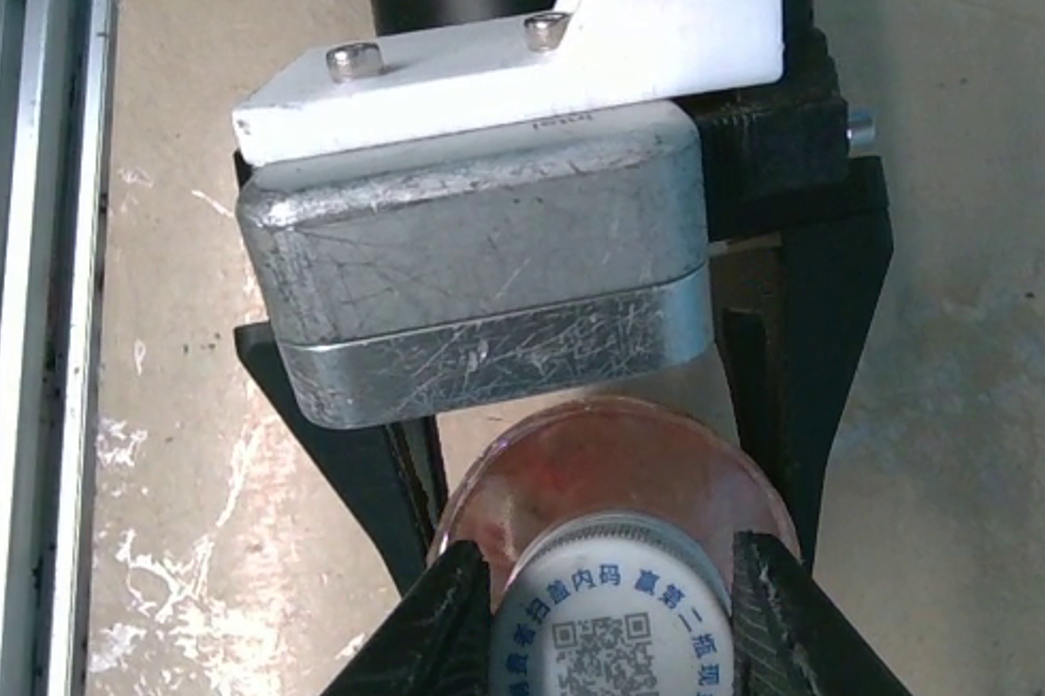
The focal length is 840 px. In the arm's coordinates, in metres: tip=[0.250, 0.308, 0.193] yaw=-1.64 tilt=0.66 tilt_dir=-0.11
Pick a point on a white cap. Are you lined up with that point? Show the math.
White cap: at (613, 641)
Spot straight below the gripper: (614, 581)
Offset right in the image ≈ -0.001 m
Offset up in the image ≈ -0.006 m
Image right, in the arm's axes = (cos(yaw), sin(yaw)) = (cos(-1.64), sin(-1.64)) = (-0.069, -0.998)
Image up, in the arm's axes = (-sin(yaw), cos(yaw)) = (0.998, -0.069)
Move = offset right · image right + offset up · image up = -0.001 · (-0.069, -0.998) + (-0.006) · (0.998, -0.069) = (-0.006, 0.001) m
Goal = tip + move = (0.250, 0.308) + (-0.006, 0.001) = (0.244, 0.309) m
Length of the move = √((-0.006)² + 0.001²) = 0.006 m
Lined up (within 0.02 m)? 0.006 < 0.02, so yes
